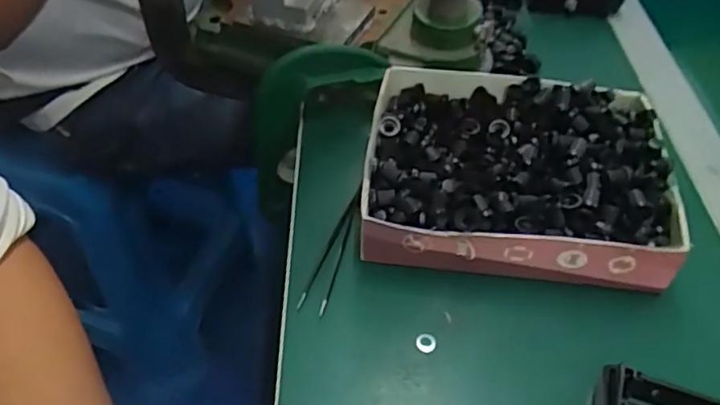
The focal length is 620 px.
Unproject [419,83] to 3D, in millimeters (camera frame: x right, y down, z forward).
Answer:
(47, -94, 491)

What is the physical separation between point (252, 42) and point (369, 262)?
0.781 feet

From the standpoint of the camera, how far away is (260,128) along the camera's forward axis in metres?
0.540

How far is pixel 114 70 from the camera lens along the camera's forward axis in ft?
2.314

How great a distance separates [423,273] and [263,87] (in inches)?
8.09

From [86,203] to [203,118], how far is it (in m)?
0.229

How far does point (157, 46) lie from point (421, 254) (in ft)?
1.125

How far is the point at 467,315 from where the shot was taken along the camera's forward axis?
388 mm

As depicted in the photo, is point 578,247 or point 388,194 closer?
point 578,247

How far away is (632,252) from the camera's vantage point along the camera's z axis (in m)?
0.371

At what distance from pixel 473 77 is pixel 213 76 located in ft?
0.802

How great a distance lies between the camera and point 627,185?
392 mm

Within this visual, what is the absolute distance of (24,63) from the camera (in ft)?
2.258

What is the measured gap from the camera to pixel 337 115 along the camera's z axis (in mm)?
508

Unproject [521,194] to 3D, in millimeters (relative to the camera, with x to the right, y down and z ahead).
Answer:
(103, -5, 398)

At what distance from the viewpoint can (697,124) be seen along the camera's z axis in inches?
19.90

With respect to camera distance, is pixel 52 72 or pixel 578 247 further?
pixel 52 72

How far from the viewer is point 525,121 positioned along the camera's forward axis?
468mm

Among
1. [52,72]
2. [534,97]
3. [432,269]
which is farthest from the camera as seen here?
[52,72]

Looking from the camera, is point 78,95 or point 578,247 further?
point 78,95

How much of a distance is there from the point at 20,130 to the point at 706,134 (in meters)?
0.741

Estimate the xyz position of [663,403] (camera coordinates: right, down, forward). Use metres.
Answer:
(0.168, 0.111, 0.345)

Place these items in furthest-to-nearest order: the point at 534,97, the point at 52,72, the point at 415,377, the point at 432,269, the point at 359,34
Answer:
the point at 52,72
the point at 359,34
the point at 534,97
the point at 432,269
the point at 415,377
